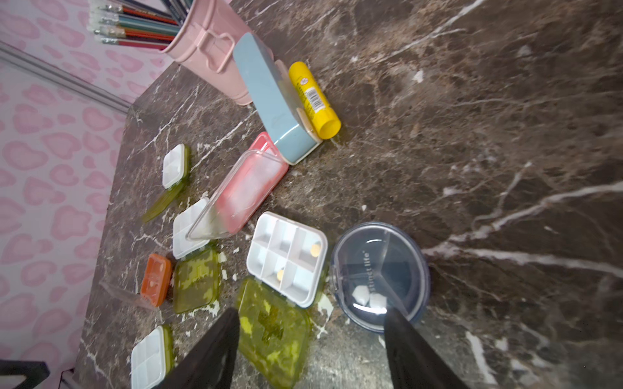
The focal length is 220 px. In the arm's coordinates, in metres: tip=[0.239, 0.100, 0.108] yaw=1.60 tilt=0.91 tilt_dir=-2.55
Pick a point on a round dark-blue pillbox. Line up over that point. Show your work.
Round dark-blue pillbox: at (380, 273)
Spot straight below the gripper: (373, 295)
Gap right in the picture ~ 0.005 m
Gap up in the picture ~ 0.015 m
Picture right, in the arm's axes = (cos(yaw), sin(yaw)) = (cos(1.60), sin(1.60)) = (-0.029, 1.000)
Picture up, in the arm's axes = (-sin(yaw), cos(yaw)) = (-1.000, -0.029)
Move = gap right * picture right + gap up * picture up = 0.005 * (-0.029, 1.000) + 0.015 * (-1.000, -0.029) = (-0.015, 0.005) m
New position = tip + move = (0.239, 0.100) + (-0.015, 0.005) = (0.224, 0.105) m
Distance to move = sqrt((-0.015)**2 + 0.005**2) = 0.016 m
Lined up before the move (within 0.02 m)? 0.016 < 0.02, so yes
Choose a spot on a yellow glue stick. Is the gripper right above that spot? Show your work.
Yellow glue stick: at (315, 100)
Spot straight below the gripper: (373, 295)
Gap right in the picture ~ -0.046 m
Gap up in the picture ~ 0.170 m
Picture right, in the arm's axes = (cos(yaw), sin(yaw)) = (cos(1.60), sin(1.60)) = (-0.029, 1.000)
Picture up, in the arm's axes = (-sin(yaw), cos(yaw)) = (-1.000, -0.029)
Move = gap right * picture right + gap up * picture up = -0.046 * (-0.029, 1.000) + 0.170 * (-1.000, -0.029) = (-0.169, -0.051) m
New position = tip + move = (0.239, 0.100) + (-0.169, -0.051) = (0.070, 0.049) m
Distance to move = sqrt((-0.169)**2 + (-0.051)**2) = 0.177 m
Lined up (within 0.02 m)? 0.177 >= 0.02, so no
